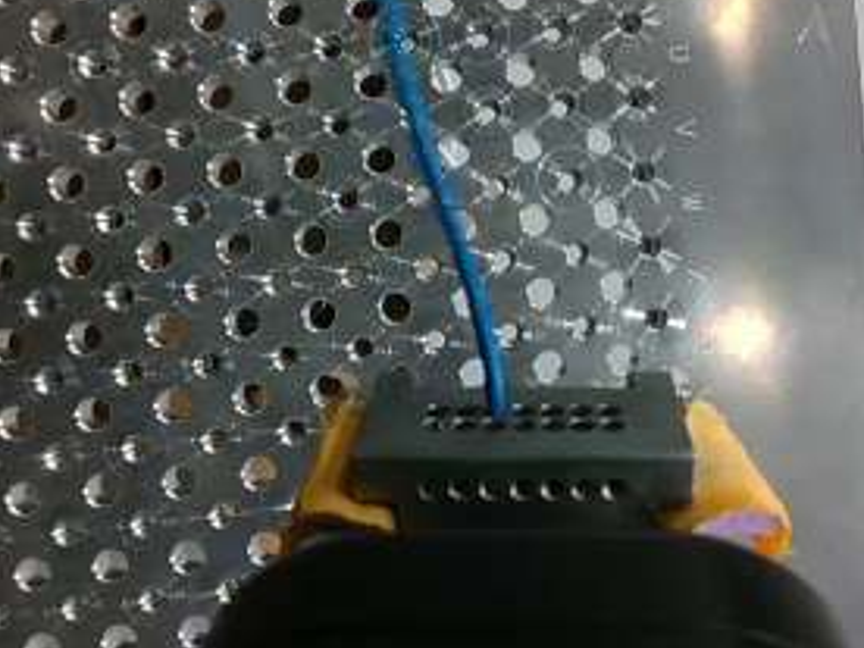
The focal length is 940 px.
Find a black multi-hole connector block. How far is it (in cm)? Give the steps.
Location: (574, 464)
Opposite edges: (355, 455), (690, 451)
Span in pixels = sqrt((690 - 355)**2 + (455 - 451)**2) = 335 px
Actual span ~ 4.0 cm
Distance = focal length * actual span / span in pixels = 940 * 4.0 / 335 = 11.2 cm
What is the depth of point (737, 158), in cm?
25.6
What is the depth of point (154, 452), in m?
0.248
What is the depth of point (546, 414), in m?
0.122
